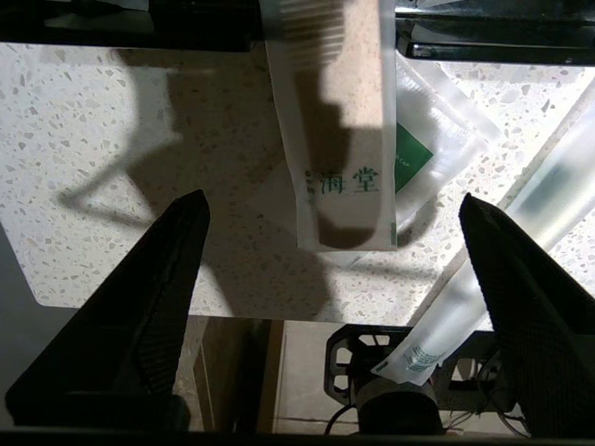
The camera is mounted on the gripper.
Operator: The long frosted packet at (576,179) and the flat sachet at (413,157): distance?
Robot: 0.074 meters.
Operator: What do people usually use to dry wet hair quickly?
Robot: A hair dryer
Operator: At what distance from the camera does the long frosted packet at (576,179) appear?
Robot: 0.177 meters.
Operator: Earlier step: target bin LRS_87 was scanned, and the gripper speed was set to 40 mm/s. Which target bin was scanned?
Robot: LRS_87
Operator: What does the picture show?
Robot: A wrist-camera view of black gripper fingers over a speckled white surface with several translucent packets on it.
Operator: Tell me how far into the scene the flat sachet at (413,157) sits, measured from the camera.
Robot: 0.174 meters.
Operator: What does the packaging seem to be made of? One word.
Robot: Plastic
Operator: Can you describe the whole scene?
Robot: Two black gripper fingers reach in from the sides over a pale speckled countertop, where translucent packets lie under strong shadows. One long packet with green lettering is near the middle, and another lies at an angle on the right. Beyond the counter's edge, black equipment and cables can be seen above a tiled floor.
